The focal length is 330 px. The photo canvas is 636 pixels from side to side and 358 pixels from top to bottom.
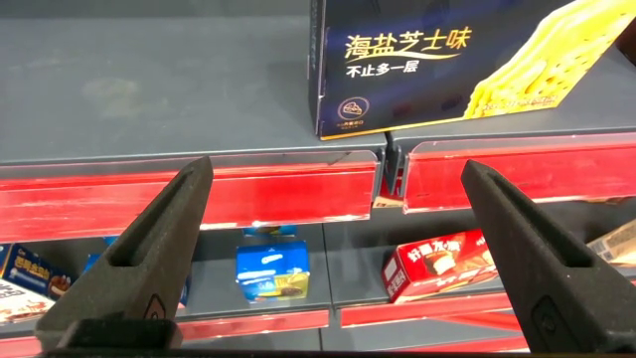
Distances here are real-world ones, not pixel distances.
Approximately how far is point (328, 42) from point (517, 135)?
0.448ft

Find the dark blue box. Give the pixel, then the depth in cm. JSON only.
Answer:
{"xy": [448, 60], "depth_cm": 16.2}

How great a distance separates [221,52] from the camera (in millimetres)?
231

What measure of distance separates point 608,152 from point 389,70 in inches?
6.32

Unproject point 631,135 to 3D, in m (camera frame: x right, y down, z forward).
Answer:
(0.199, -0.027, 0.203)

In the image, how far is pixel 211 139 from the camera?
0.617ft

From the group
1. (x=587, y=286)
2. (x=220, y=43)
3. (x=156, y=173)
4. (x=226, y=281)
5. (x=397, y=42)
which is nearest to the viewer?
(x=587, y=286)

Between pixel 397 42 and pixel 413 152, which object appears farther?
pixel 413 152

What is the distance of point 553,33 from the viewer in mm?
161

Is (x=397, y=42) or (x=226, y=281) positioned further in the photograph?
(x=226, y=281)

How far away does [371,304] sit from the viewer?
527 mm

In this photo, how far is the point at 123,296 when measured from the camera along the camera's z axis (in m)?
0.07

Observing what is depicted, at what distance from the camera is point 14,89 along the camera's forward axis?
0.20 metres

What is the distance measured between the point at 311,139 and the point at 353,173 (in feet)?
0.10

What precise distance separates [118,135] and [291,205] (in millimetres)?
109

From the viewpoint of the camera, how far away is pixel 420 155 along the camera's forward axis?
190mm

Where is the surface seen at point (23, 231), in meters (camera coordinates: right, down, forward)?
(-0.172, 0.031, 0.187)

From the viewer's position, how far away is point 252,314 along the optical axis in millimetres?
511
